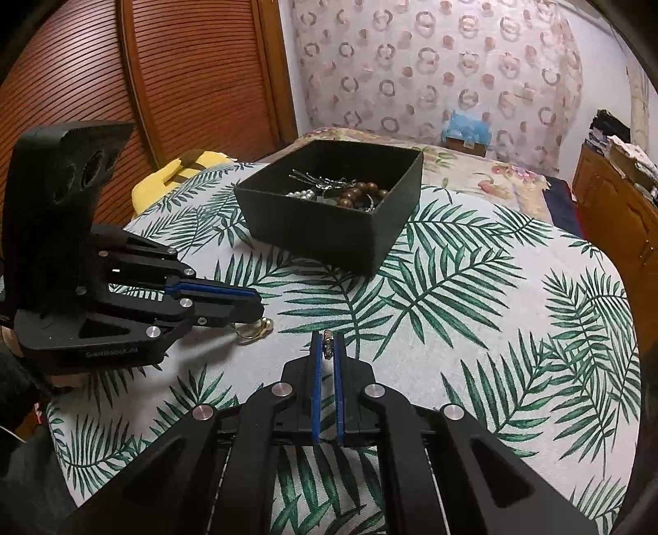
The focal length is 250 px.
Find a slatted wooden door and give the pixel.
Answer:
(185, 61)

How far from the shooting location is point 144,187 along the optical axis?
521 millimetres

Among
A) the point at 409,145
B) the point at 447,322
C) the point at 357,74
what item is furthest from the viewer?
the point at 357,74

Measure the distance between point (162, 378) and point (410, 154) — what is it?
0.926 feet

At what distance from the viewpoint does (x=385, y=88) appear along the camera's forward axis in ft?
5.037

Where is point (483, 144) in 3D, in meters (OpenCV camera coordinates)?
(1.100, -0.942, 1.366)

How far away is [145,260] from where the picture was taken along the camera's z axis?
128 mm

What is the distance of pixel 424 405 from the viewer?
118mm

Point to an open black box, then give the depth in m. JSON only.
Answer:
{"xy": [329, 234], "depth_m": 0.173}

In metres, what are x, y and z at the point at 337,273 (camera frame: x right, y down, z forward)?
(0.007, -0.003, 0.191)

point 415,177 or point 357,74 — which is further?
point 357,74

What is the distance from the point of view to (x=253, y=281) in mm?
196

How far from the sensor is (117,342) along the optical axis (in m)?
0.076

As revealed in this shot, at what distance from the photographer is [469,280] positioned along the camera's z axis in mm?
170

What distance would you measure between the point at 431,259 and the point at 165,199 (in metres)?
0.423

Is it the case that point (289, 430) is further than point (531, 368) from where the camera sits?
No

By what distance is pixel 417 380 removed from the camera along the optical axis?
5.03 inches

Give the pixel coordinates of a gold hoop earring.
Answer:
[253,329]

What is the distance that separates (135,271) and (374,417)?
0.499 ft

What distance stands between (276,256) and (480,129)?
6.384 feet

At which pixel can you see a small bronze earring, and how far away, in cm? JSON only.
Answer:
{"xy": [327, 345], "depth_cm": 11.3}
